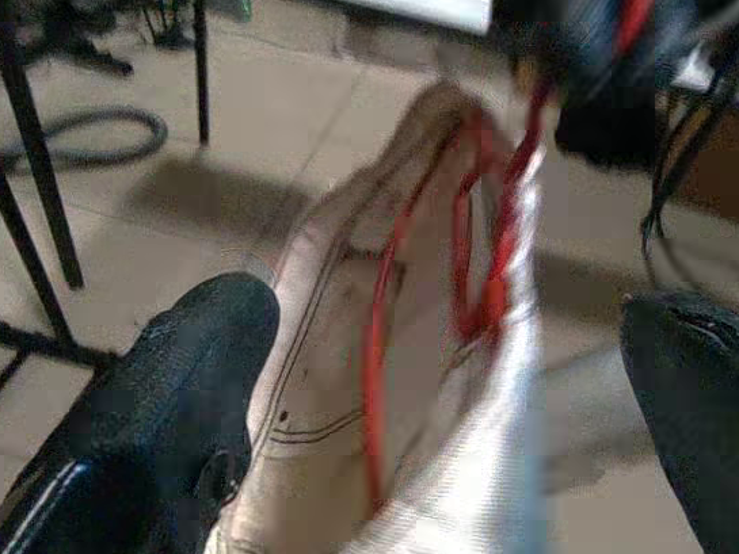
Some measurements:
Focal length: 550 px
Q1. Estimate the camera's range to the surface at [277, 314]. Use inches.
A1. 4.1 inches

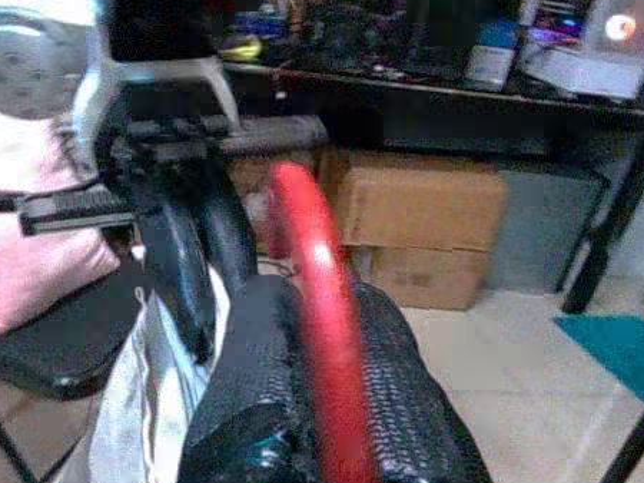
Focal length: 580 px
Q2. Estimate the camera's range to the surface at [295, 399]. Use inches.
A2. 2.4 inches

